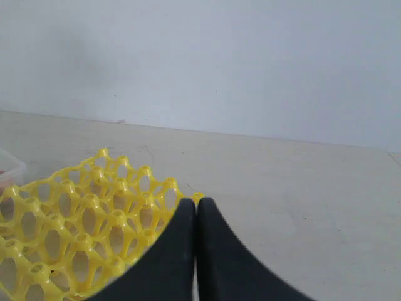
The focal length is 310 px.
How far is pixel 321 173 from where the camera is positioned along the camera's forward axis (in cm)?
57.3

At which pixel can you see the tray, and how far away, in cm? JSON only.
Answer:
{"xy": [82, 213], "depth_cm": 39.2}

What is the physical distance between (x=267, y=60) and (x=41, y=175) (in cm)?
46.0

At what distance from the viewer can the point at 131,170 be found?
474mm

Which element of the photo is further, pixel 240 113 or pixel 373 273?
pixel 240 113

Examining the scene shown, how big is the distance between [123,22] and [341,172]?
50.7cm

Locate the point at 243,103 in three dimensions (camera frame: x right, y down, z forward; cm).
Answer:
(9.5, -7.4, 66.7)

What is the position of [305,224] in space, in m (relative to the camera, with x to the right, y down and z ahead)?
(0.150, 0.122, 0.439)

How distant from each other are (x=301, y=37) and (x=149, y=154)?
1.196ft

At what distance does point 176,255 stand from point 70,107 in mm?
694

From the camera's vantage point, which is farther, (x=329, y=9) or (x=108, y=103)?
(x=108, y=103)

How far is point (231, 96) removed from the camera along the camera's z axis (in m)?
0.661

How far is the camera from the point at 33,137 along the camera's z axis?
60.6 cm

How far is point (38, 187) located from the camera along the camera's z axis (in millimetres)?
435

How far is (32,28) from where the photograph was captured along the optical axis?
24.69 inches

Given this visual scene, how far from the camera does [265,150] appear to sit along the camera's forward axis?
640 mm

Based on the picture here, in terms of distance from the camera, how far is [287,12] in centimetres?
57.5

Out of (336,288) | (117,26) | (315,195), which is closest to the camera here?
(336,288)
